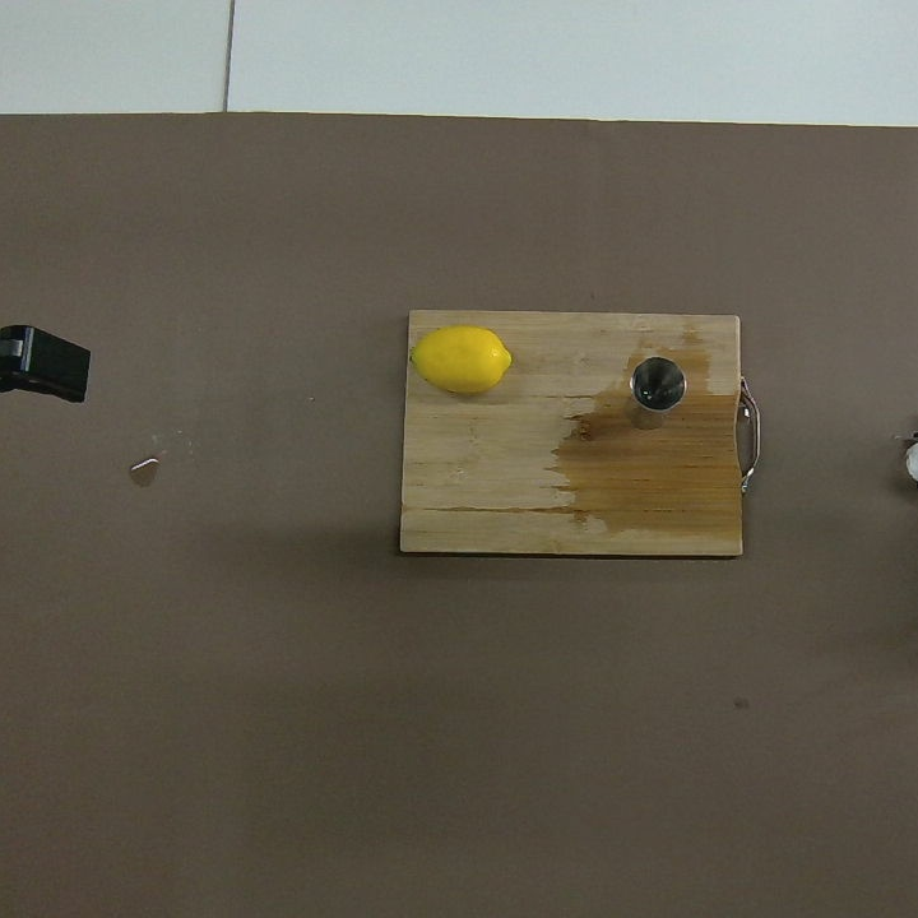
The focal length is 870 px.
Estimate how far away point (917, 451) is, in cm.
86.9
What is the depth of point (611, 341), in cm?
88.4
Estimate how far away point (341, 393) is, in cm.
88.7
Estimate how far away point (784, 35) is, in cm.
95.7
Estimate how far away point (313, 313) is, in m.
0.896
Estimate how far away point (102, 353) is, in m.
0.889
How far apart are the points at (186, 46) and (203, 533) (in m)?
0.526
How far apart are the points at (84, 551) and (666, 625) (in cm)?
57.4
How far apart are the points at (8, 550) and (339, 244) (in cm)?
44.3
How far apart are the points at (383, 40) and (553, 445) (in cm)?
48.4
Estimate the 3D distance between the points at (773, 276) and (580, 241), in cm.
20.4
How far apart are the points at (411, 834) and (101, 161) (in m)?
0.763
